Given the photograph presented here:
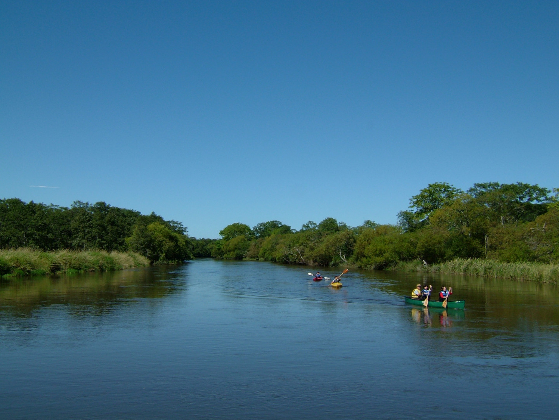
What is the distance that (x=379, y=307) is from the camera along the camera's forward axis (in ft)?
90.1

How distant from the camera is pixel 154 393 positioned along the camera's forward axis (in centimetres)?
1122

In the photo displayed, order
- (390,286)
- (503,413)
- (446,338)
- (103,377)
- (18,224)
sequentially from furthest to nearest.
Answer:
1. (18,224)
2. (390,286)
3. (446,338)
4. (103,377)
5. (503,413)

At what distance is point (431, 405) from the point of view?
10.6m

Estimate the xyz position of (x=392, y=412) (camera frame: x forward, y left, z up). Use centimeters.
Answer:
(1018, -252, -451)

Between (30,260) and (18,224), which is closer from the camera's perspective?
(30,260)

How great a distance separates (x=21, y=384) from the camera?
462 inches

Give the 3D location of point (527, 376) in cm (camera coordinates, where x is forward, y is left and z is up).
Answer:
(1292, -701, -471)

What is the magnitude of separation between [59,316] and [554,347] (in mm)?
21073

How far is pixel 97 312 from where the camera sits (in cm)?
2342

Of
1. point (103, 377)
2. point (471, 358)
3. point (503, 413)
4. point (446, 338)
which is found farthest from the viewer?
point (446, 338)

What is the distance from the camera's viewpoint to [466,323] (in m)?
21.7

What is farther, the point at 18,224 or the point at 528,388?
the point at 18,224

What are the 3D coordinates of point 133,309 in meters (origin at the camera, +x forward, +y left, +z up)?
(25.02, 8.00, -5.43)

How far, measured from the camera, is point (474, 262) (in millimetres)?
52562

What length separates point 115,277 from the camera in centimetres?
4866

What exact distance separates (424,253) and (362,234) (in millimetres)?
13350

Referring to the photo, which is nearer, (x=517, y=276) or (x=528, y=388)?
(x=528, y=388)

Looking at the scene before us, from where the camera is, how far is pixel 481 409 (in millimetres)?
10352

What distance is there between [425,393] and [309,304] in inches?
707

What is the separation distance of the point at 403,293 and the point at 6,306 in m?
26.1

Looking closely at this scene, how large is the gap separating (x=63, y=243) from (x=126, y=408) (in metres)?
75.1

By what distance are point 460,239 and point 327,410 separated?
56.8 metres
